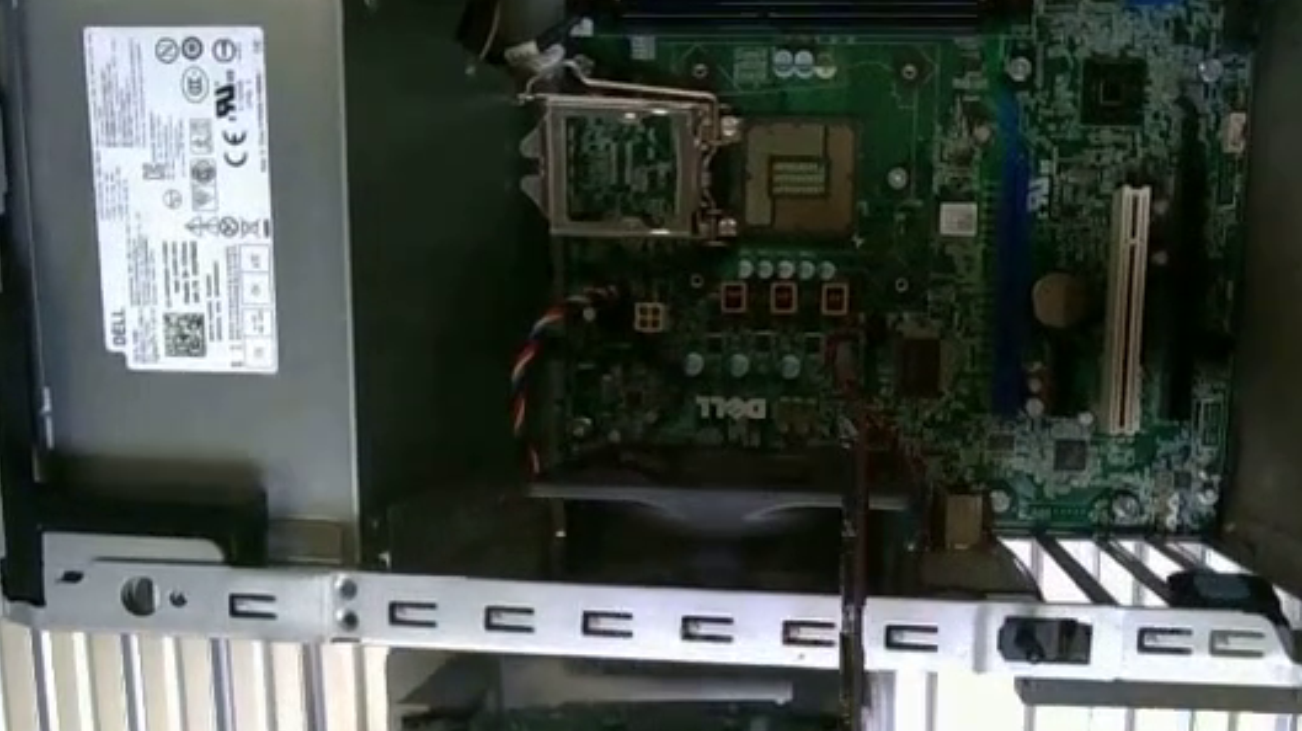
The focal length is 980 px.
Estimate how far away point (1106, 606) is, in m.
0.21
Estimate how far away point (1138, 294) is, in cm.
33.8
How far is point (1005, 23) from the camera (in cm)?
33.9
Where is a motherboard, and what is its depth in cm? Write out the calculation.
Position in the image: (887, 143)
Opposite edges: (527, 143), (1240, 212)
Size in the image = sqrt((1240 - 527)^2 + (212 - 143)^2) = 716 px
Real size ≈ 25.0 cm
Depth = focal length * real size / size in the image = 980 * 25.0 / 716 = 34.2 cm
